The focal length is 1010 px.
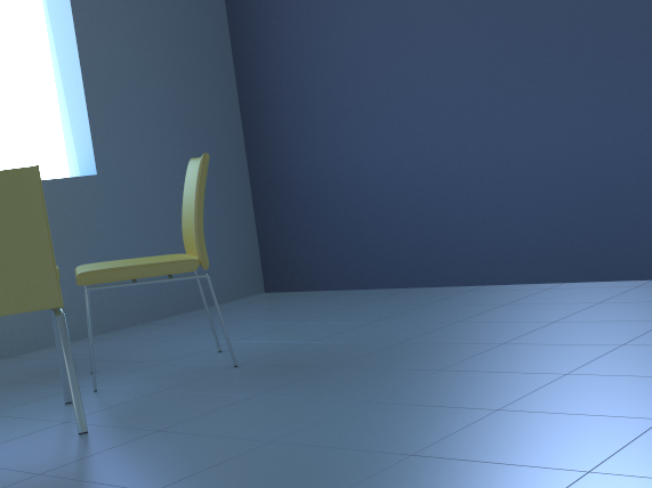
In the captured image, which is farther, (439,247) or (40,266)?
(439,247)

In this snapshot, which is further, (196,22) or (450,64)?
(196,22)

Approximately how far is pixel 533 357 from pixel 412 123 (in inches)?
79.5

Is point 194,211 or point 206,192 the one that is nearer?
point 194,211

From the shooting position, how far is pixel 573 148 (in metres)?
4.16

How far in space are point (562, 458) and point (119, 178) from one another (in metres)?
3.21

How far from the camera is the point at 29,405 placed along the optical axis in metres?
3.10

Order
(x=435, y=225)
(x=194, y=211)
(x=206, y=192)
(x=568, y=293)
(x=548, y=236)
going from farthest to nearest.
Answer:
(x=206, y=192)
(x=435, y=225)
(x=548, y=236)
(x=568, y=293)
(x=194, y=211)

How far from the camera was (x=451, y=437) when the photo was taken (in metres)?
2.13

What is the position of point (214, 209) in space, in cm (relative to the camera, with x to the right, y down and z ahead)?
(-57, -17, 514)

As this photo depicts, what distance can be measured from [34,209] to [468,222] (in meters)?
2.39

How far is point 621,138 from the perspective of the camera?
4.03 metres

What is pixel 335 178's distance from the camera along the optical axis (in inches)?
196

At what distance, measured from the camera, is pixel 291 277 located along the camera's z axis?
525cm

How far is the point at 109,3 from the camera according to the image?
4.70 meters

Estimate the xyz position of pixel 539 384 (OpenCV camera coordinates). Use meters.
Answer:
(0.53, 0.35, 2.50)

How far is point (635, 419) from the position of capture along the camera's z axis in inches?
82.2

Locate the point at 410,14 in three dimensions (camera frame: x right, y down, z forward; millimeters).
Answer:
(379, -1029, 4578)

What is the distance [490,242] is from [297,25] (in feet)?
4.81

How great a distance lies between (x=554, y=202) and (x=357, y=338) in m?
1.21

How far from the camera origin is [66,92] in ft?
15.2

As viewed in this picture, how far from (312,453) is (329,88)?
3028 mm

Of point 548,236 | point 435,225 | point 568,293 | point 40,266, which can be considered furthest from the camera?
point 435,225
